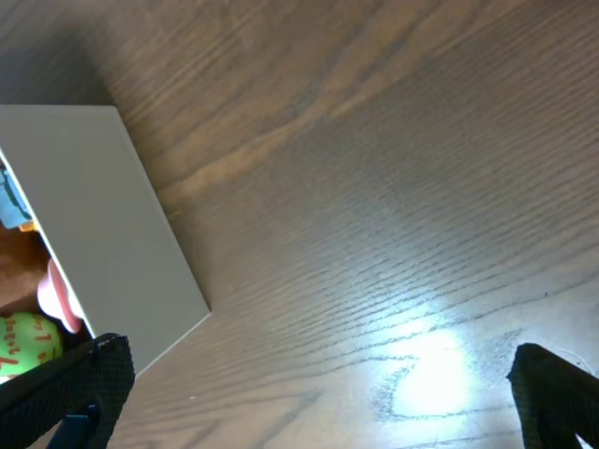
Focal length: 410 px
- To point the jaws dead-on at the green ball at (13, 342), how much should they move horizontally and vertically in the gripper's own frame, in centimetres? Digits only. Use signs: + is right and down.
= (-24.3, 14.7)
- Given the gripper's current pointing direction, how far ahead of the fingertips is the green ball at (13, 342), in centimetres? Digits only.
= 17.6
